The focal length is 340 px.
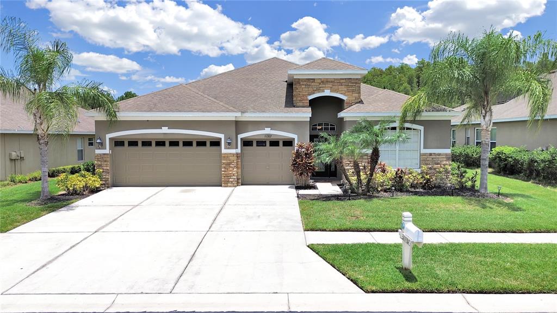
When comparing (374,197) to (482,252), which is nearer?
(482,252)

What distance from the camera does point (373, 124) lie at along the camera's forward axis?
14.2 metres

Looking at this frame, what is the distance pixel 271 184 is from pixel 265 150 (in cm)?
155

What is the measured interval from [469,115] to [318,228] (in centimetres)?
953

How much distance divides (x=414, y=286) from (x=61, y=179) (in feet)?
42.4

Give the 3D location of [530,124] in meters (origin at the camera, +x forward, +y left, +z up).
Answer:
(11.38, -8.51, 1.09)

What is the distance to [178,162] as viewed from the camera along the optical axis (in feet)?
48.2

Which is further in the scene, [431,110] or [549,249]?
[431,110]

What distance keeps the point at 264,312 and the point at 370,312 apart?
146 cm

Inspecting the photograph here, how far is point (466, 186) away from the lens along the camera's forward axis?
520 inches

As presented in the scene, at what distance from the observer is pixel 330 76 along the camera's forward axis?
15312 mm

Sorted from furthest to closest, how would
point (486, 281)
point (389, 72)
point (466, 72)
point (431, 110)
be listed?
point (389, 72) > point (431, 110) > point (466, 72) > point (486, 281)

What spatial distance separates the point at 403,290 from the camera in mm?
5109

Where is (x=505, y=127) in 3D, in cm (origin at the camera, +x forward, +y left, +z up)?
(2039, -1377, 175)

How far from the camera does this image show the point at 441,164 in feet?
47.6

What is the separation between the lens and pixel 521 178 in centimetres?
1614

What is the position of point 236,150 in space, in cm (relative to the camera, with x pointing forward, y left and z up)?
(1445, 179, 26)

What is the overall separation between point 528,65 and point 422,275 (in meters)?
10.1

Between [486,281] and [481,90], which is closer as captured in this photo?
[486,281]

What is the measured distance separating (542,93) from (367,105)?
606 cm

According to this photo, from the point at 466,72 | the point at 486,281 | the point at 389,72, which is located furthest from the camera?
the point at 389,72

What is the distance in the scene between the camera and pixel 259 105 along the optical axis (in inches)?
597

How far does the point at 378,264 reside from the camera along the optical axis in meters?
5.99
